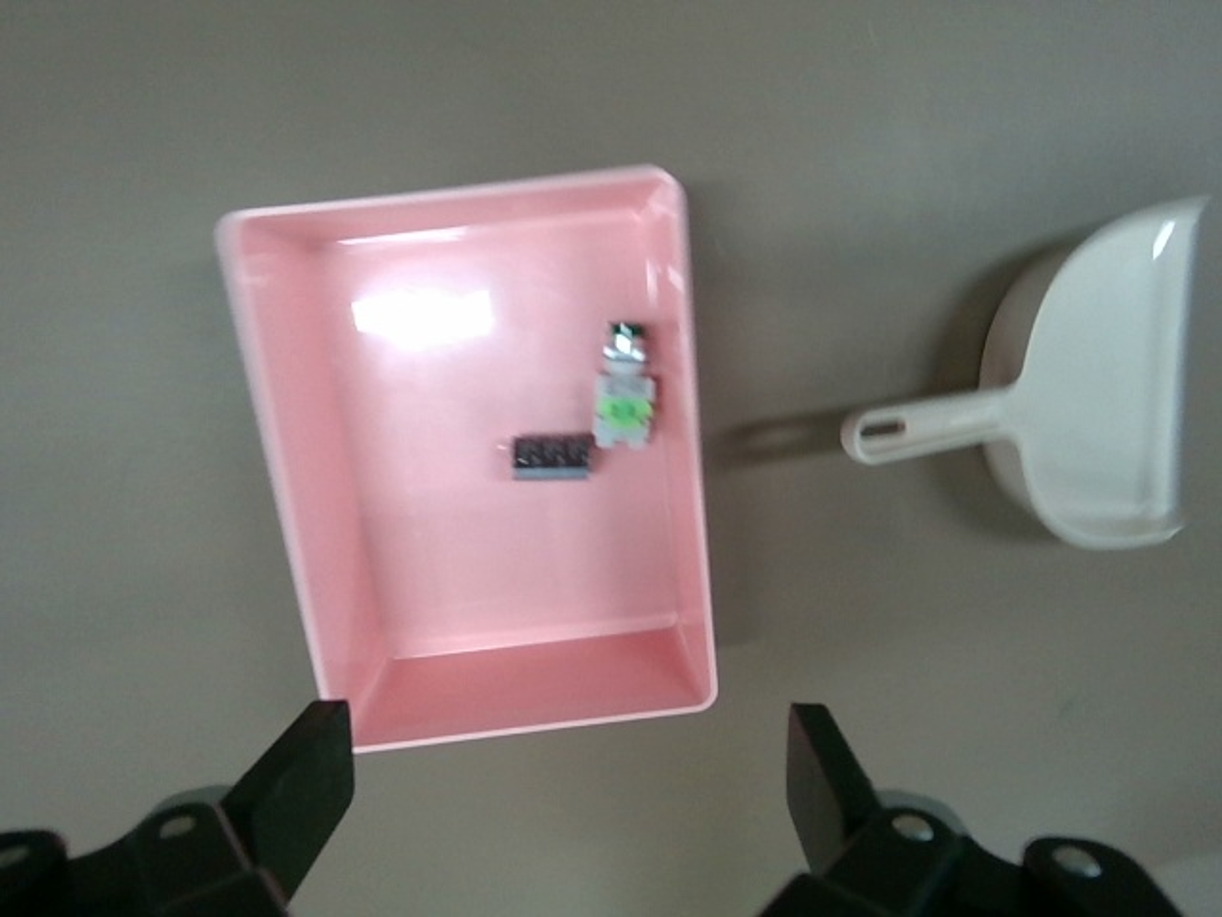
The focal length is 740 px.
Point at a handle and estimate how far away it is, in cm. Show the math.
Location: (936, 425)
Edge pixels: (922, 401), (932, 454)
Size in pixels = √((932 - 922)² + (454 - 401)²) = 54 px
True size ≈ 3.5 cm
Depth = focal length · true size / size in pixels = 740 · 3.5 / 54 = 48.0 cm
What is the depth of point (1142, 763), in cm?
61.0
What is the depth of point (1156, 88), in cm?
49.0
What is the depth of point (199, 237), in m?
0.47
